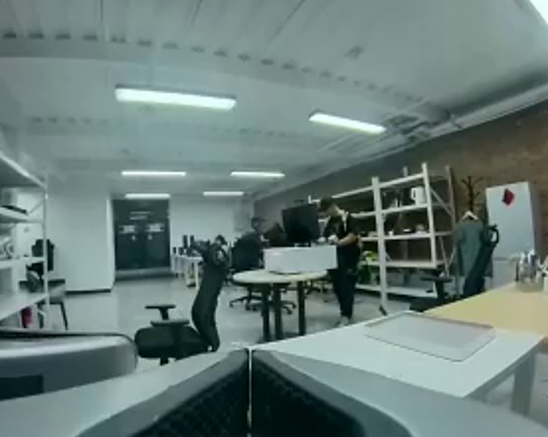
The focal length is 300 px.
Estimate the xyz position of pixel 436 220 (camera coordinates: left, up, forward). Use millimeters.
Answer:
(-2452, -43, 4266)

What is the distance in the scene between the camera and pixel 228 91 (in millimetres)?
3316

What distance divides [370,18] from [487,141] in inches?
102.10

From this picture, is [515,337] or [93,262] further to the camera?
[93,262]

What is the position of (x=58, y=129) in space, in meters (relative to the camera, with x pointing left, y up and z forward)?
(2.966, 1.220, 3.444)

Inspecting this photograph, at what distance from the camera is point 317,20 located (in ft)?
7.134

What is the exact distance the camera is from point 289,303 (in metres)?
4.629

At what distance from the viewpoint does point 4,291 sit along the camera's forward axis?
2.593m

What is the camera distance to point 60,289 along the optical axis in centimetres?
529.2

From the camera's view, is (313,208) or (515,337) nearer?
(515,337)

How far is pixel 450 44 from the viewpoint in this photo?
247.9cm

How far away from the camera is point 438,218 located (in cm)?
423.2

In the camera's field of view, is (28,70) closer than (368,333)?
No

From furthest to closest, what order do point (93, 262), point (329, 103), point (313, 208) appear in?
point (93, 262) → point (313, 208) → point (329, 103)

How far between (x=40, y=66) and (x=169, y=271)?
5.040 metres

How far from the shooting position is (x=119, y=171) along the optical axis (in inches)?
206.18

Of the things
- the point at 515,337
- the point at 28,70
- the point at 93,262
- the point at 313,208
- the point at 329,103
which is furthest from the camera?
the point at 93,262

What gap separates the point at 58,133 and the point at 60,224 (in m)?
3.126

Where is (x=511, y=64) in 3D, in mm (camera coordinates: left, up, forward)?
(-2771, 1739, 2738)

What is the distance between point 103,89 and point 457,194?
4821 millimetres

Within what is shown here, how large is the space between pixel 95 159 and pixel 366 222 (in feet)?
17.350

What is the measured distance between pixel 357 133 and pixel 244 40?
2902 millimetres

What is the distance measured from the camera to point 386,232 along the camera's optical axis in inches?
190.44
